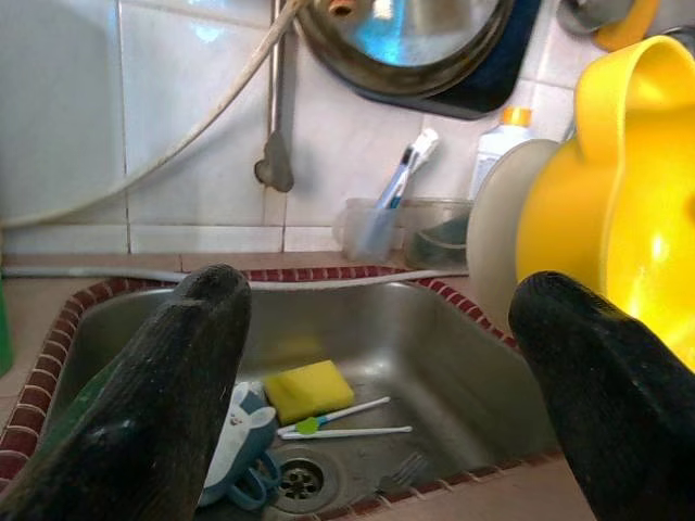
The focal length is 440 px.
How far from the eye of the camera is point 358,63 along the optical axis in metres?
0.502

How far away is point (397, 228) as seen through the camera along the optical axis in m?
0.583

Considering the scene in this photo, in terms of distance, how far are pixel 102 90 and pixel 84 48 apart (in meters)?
0.041

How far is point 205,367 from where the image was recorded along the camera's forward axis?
0.244 ft

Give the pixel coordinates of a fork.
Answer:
[401,472]

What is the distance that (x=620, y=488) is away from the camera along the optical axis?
0.218 feet

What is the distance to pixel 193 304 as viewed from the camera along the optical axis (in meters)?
0.077

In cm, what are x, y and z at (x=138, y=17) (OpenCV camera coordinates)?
(-21.7, -24.9, 45.1)

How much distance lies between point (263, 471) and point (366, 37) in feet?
1.537

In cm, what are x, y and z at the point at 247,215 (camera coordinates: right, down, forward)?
(-13.1, -5.6, 56.1)

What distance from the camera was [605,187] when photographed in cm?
13.1

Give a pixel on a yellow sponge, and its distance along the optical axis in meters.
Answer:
(310, 392), 0.525 meters

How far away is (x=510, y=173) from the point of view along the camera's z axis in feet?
0.608

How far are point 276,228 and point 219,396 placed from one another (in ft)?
1.665

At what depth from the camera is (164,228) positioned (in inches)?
20.62

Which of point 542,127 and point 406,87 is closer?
point 406,87

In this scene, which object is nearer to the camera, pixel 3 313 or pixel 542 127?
pixel 3 313

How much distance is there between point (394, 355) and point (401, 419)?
0.086 metres

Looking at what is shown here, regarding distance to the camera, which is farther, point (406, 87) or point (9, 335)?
point (406, 87)

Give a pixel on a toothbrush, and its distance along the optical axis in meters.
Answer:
(338,415), 0.518 meters
